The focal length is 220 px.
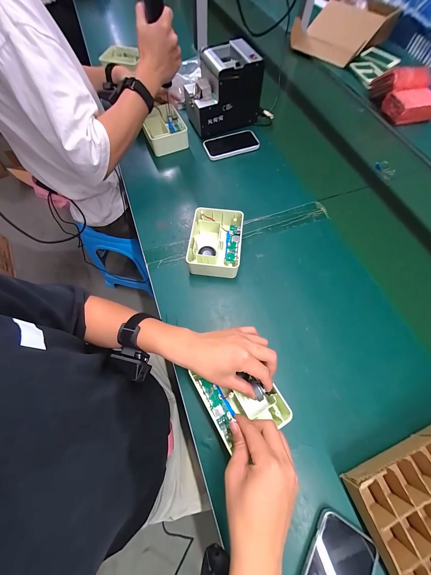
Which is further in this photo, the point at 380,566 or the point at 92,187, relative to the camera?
the point at 92,187

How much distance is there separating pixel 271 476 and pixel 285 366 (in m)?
0.18

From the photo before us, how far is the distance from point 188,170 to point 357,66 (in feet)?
2.64

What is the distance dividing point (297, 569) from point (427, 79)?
1.23m

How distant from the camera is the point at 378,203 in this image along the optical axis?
55.8cm

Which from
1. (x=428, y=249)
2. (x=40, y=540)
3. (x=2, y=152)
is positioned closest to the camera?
(x=40, y=540)

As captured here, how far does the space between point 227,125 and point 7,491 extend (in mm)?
793

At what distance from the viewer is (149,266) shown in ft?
1.55

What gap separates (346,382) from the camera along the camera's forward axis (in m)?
0.38

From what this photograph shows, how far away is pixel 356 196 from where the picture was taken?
1.852 ft

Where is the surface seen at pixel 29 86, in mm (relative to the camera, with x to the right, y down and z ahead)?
(-316, -342, 367)

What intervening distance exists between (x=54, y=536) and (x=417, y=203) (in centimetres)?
93.8

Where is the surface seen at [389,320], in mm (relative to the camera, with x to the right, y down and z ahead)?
(341, 65, 424)

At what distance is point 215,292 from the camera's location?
45.5 centimetres

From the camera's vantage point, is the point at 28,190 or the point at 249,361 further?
the point at 28,190

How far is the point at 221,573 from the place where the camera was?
241 millimetres

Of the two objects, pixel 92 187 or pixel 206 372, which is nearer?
pixel 206 372

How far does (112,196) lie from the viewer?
674 mm

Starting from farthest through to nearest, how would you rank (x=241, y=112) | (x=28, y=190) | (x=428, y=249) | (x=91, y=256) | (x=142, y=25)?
(x=28, y=190) > (x=91, y=256) > (x=241, y=112) > (x=428, y=249) > (x=142, y=25)

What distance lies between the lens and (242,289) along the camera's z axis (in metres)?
0.45

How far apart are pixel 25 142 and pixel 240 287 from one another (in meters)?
0.59

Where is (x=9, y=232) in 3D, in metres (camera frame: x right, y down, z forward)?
(-1.341, -0.357, 1.402)

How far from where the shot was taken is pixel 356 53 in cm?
76.4
